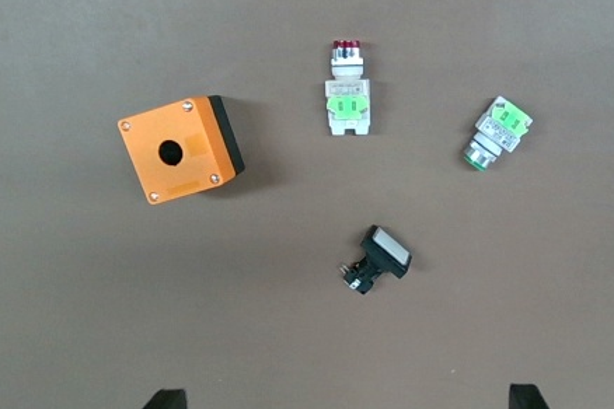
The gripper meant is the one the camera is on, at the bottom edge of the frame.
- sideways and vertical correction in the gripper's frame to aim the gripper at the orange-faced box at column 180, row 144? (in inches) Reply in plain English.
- In gripper coordinates, pointing the fingers straight at the orange-faced box at column 180, row 144 calls for a shift of 6.4 inches left and 3.0 inches up.
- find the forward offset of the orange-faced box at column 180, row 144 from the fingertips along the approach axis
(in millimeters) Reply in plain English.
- Along the tool axis, the orange-faced box at column 180, row 144 sits beyond the tool tip by 297 millimeters.
